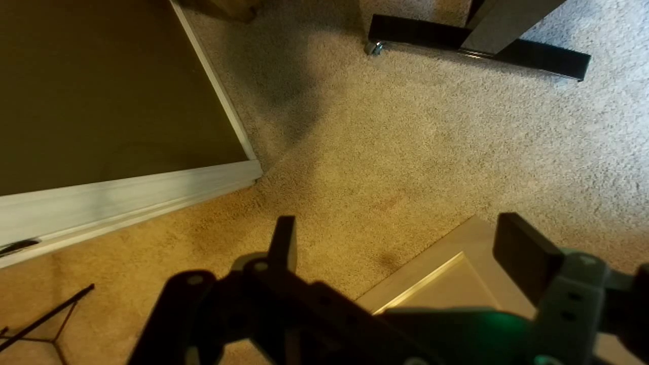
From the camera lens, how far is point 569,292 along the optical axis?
9.4 centimetres

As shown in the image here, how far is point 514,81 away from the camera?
119.4cm

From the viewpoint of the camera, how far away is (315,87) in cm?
129.6

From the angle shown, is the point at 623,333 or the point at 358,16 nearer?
the point at 623,333

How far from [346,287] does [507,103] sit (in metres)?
0.841

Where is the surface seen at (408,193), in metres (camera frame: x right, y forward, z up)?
(0.285, 1.288, -0.033)

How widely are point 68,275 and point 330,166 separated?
122.2 centimetres

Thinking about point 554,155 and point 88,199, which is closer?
point 88,199

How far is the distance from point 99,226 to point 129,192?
0.277 feet

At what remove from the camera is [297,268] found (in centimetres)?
139.4

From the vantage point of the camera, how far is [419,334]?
0.088 meters

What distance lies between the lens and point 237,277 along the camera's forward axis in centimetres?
11.7

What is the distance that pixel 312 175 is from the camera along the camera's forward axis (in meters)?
1.335

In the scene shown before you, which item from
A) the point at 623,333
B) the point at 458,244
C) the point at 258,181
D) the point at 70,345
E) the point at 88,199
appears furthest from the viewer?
the point at 70,345

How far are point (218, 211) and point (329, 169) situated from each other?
460 millimetres

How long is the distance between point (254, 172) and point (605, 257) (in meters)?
1.195

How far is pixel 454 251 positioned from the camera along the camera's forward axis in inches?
43.79

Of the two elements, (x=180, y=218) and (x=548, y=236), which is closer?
(x=548, y=236)

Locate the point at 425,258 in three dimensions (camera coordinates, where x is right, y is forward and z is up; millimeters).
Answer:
(326, 1225, -243)

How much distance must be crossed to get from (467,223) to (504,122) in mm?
351

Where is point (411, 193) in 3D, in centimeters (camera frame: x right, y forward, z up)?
(29.4, 128.6, -3.3)

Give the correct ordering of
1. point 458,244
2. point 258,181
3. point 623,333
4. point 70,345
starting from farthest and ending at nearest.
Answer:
1. point 70,345
2. point 258,181
3. point 458,244
4. point 623,333

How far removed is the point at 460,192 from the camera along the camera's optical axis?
125.9cm
